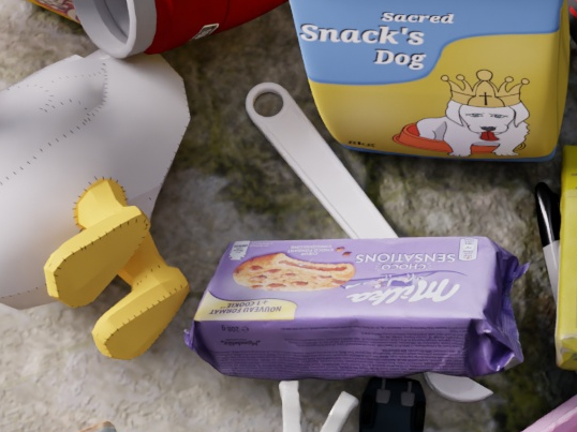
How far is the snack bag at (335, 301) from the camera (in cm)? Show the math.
Endpoints: (185, 335), (517, 331)
True size ≈ 20.8 cm
Apparent size = √((517 - 185)² + (335 - 331)²) = 332 px
Focal length ≈ 980 px
Depth = focal length × true size / apparent size = 980 × 20.8 / 332 = 61.4 cm
